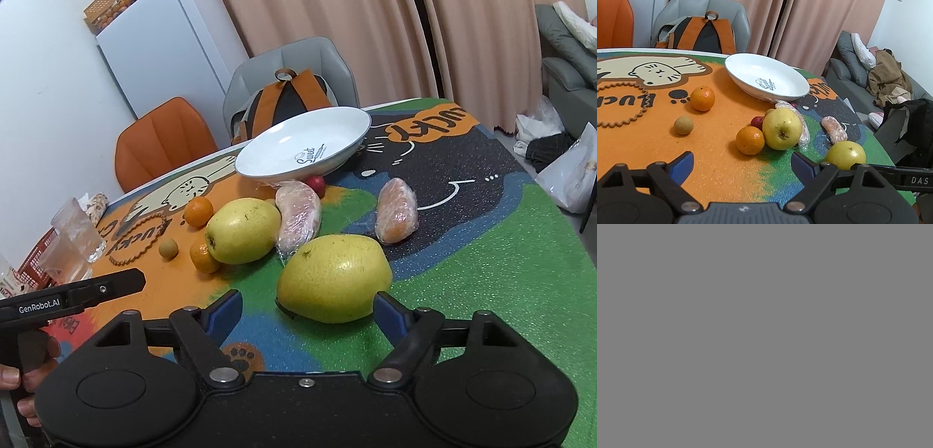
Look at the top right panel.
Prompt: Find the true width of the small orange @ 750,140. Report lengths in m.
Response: Something like 0.039 m.

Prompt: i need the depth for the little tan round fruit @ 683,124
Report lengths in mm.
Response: Around 238 mm.

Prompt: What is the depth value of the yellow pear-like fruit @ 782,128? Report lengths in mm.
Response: 229 mm from the camera.

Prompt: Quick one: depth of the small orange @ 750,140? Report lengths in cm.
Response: That's 23.1 cm.

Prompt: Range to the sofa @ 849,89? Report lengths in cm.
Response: It's roughly 165.6 cm from the lens.

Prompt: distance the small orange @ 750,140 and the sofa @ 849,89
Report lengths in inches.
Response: ~71.8 in

